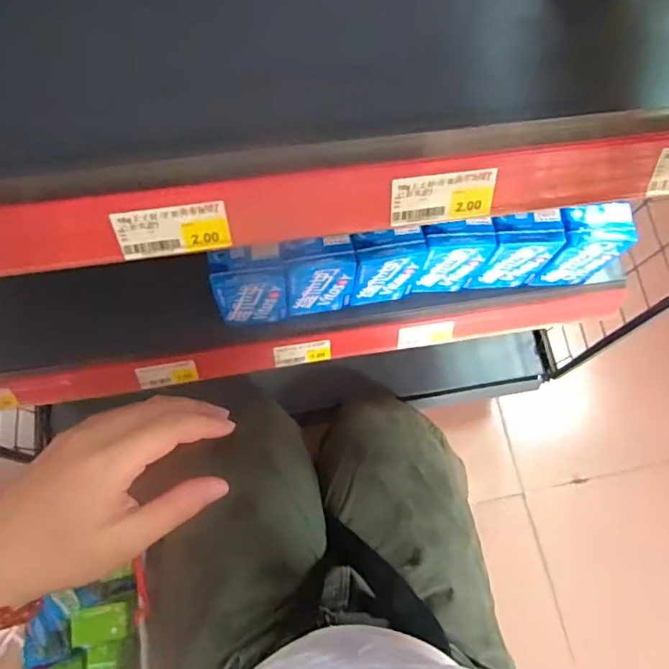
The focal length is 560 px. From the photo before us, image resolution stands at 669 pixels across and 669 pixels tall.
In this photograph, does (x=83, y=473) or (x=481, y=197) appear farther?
(x=481, y=197)

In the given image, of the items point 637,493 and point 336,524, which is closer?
point 336,524

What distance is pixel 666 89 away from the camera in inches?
13.64

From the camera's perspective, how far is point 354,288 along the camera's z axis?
1.775ft

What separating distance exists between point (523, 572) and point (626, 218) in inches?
26.47

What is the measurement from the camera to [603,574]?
911 mm

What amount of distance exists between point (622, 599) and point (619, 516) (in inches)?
5.16

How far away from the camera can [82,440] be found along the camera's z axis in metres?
0.275

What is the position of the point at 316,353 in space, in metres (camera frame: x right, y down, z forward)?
(-0.019, 0.021, 0.601)

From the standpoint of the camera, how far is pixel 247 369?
61.6 cm

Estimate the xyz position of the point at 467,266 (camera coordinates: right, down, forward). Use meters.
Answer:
(0.132, -0.067, 0.548)

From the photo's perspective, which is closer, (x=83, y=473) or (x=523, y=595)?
(x=83, y=473)

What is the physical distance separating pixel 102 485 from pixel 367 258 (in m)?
0.307

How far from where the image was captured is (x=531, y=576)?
3.093ft

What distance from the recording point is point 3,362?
55.6cm

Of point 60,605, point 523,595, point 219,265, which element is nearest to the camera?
point 219,265

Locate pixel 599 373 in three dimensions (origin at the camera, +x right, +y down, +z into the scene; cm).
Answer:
(47.1, 7.0, 98.8)

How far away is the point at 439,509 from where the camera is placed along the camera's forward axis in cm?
63.5

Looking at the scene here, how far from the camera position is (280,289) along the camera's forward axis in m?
0.515

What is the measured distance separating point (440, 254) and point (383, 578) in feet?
1.098

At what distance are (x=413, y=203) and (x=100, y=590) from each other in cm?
72.8

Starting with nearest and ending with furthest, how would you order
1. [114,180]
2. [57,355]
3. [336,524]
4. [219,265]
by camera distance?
[114,180], [219,265], [57,355], [336,524]

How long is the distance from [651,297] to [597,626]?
575 mm
